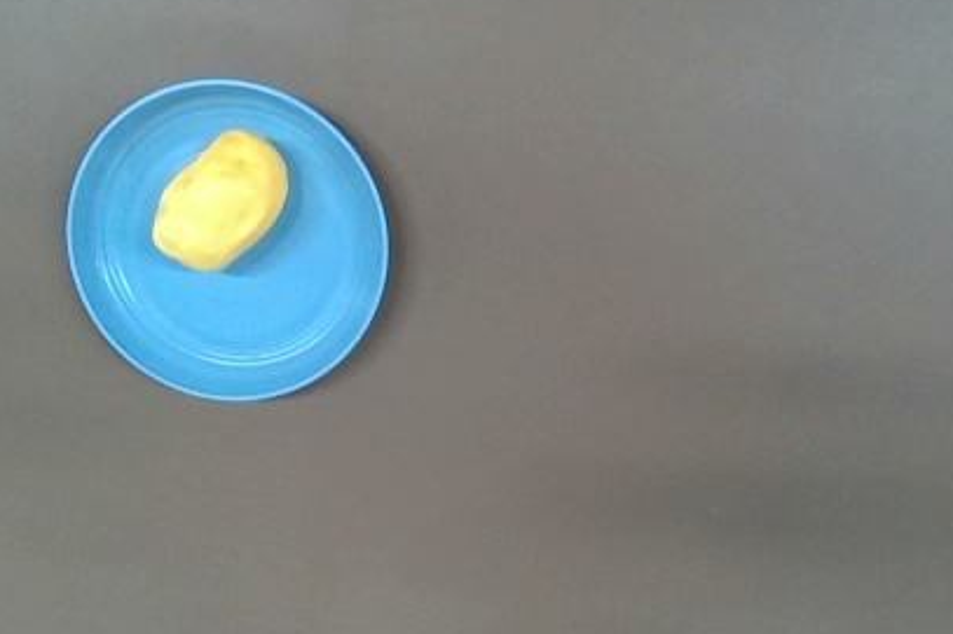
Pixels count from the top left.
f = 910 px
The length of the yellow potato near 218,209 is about 3.5 in.
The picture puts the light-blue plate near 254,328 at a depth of 23.2 in.
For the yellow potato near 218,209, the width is 2.3 in.
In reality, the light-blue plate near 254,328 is 7.9 in wide.
